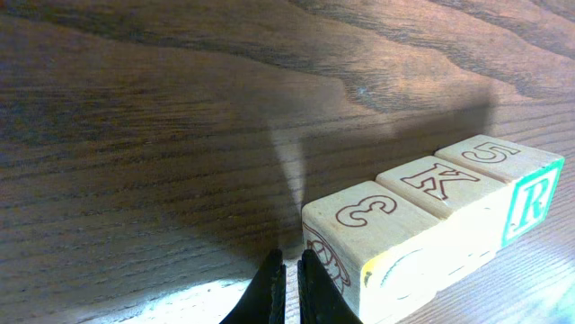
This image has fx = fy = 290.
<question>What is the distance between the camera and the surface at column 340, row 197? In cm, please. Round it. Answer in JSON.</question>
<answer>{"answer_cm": 10}</answer>
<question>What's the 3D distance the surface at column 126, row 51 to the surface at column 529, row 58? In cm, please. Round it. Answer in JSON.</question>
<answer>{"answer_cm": 15}</answer>
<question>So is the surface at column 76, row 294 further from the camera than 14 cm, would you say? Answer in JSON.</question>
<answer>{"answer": false}</answer>
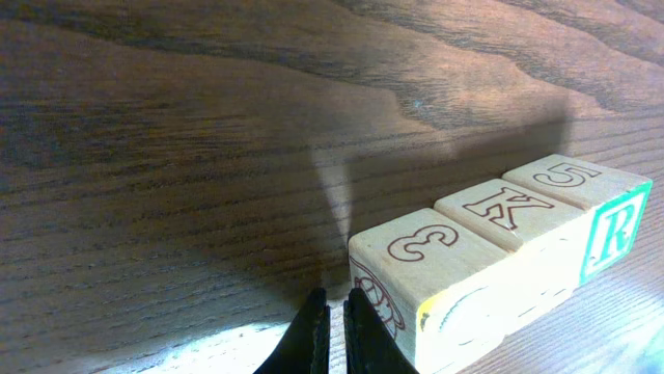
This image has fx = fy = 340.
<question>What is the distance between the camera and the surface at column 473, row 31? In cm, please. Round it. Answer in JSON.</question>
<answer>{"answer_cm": 9}</answer>
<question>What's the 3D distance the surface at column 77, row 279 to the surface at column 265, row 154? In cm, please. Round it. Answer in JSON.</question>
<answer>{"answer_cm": 4}</answer>
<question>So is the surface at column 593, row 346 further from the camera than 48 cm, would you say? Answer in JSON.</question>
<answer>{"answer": false}</answer>
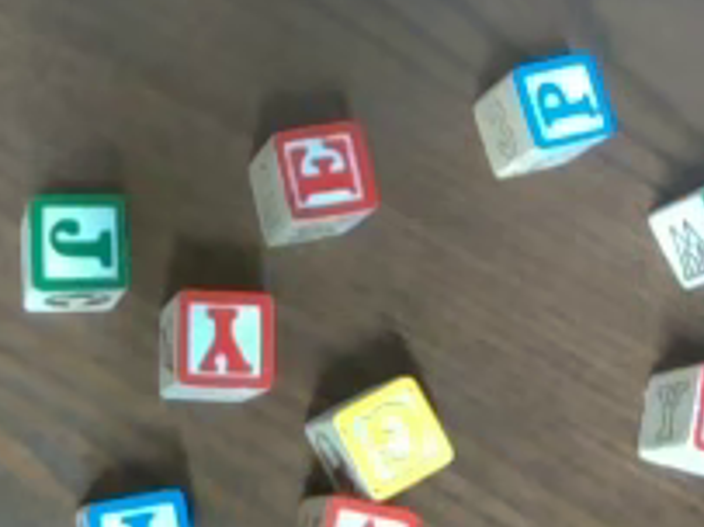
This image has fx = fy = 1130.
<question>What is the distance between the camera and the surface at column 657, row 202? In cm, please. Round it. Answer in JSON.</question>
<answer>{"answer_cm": 45}</answer>
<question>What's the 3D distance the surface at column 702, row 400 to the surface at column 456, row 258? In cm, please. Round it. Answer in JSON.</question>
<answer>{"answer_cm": 9}</answer>
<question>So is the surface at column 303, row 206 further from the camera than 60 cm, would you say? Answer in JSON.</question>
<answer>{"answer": false}</answer>
